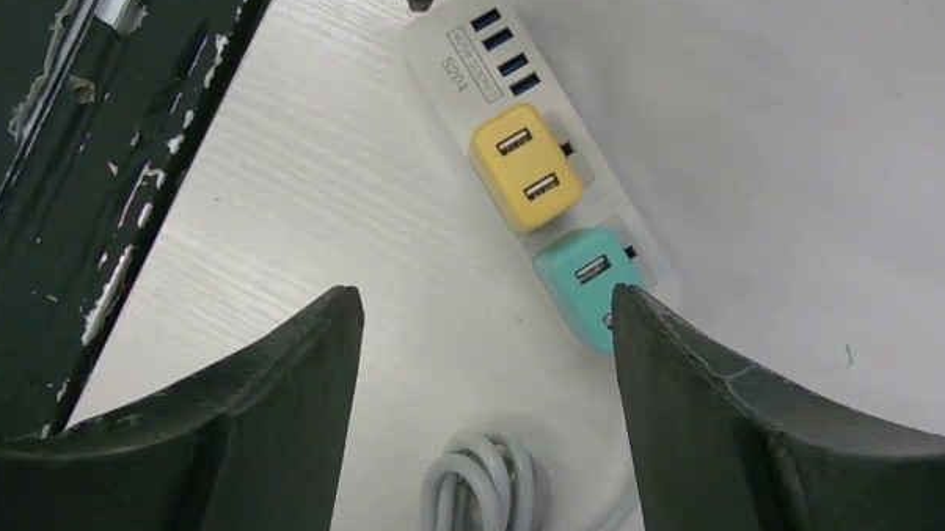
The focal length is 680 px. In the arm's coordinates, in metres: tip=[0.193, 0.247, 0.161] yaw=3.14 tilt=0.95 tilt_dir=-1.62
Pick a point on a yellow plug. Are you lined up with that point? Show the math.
Yellow plug: pixel (534, 186)
Spot straight below the gripper: (464, 278)
Offset right in the image ≈ 0.021 m
Offset up in the image ≈ 0.033 m
Image right, in the arm's axes = (cos(yaw), sin(yaw)) = (cos(3.14), sin(3.14)) = (-1.000, 0.002)
Image up, in the arm's axes = (-sin(yaw), cos(yaw)) = (-0.002, -1.000)
Move = offset right * image right + offset up * image up = 0.021 * (-1.000, 0.002) + 0.033 * (-0.002, -1.000) = (-0.021, -0.033) m
Goal = tip + move = (0.193, 0.247) + (-0.021, -0.033) = (0.172, 0.214) m
Length of the move = sqrt((-0.021)^2 + (-0.033)^2) = 0.039 m
Lined up (within 0.02 m)? 0.039 >= 0.02, so no
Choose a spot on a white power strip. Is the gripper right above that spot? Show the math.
White power strip: pixel (468, 91)
Spot straight below the gripper: (464, 278)
Offset right in the image ≈ 0.000 m
Offset up in the image ≈ 0.076 m
Image right, in the arm's axes = (cos(yaw), sin(yaw)) = (cos(3.14), sin(3.14)) = (-1.000, 0.002)
Image up, in the arm's axes = (-sin(yaw), cos(yaw)) = (-0.002, -1.000)
Move = offset right * image right + offset up * image up = 0.000 * (-1.000, 0.002) + 0.076 * (-0.002, -1.000) = (0.000, -0.076) m
Goal = tip + move = (0.193, 0.247) + (0.000, -0.076) = (0.193, 0.171) m
Length of the move = sqrt(0.000^2 + (-0.076)^2) = 0.076 m
Lined up (within 0.02 m)? 0.076 >= 0.02, so no
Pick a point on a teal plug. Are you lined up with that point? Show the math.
Teal plug: pixel (584, 264)
Spot straight below the gripper: (464, 278)
Offset right in the image ≈ 0.038 m
Offset up in the image ≈ 0.006 m
Image right, in the arm's axes = (cos(yaw), sin(yaw)) = (cos(3.14), sin(3.14)) = (-1.000, 0.002)
Image up, in the arm's axes = (-sin(yaw), cos(yaw)) = (-0.002, -1.000)
Move = offset right * image right + offset up * image up = 0.038 * (-1.000, 0.002) + 0.006 * (-0.002, -1.000) = (-0.038, -0.006) m
Goal = tip + move = (0.193, 0.247) + (-0.038, -0.006) = (0.155, 0.241) m
Length of the move = sqrt((-0.038)^2 + (-0.006)^2) = 0.038 m
Lined up (within 0.02 m)? 0.038 >= 0.02, so no
